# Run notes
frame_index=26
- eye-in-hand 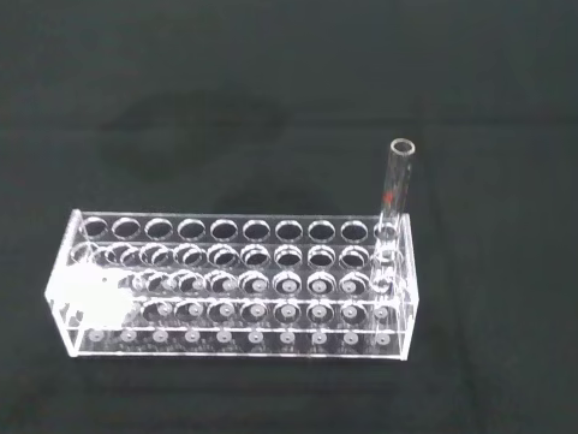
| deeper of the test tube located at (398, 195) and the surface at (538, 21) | surface at (538, 21) |
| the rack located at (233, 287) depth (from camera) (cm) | 53.6 |
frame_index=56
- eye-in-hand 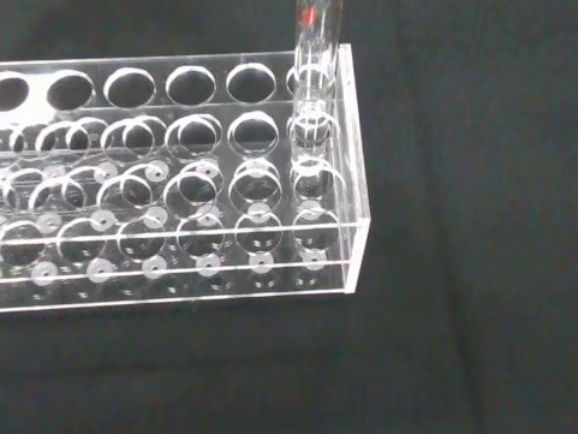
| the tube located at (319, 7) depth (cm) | 25.7 |
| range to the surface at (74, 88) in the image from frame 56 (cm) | 31.5 |
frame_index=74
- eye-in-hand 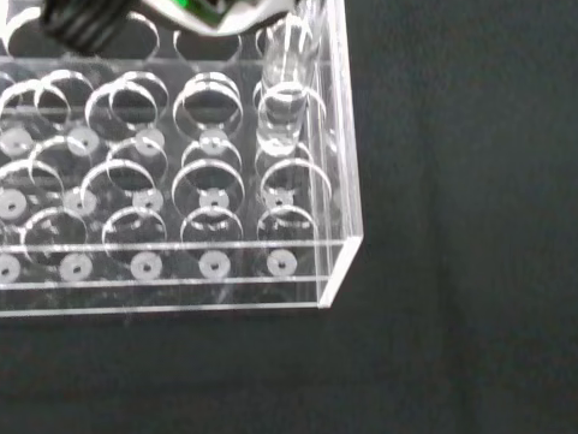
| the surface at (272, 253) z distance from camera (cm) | 26.4 |
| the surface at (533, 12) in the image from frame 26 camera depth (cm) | 85.9 |
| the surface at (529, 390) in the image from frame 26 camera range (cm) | 52.2 |
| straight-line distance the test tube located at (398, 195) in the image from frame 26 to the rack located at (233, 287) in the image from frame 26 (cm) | 13.7 |
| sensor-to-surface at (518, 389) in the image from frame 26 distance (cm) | 52.3 |
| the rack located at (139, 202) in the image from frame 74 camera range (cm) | 26.1 |
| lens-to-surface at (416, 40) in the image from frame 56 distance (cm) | 39.3 |
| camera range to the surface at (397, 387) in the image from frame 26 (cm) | 52.3 |
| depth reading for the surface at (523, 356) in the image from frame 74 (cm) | 26.3 |
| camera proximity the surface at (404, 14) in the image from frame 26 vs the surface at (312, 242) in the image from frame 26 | surface at (312, 242) in the image from frame 26 |
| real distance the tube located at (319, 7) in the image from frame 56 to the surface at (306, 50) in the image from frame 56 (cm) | 2.1 |
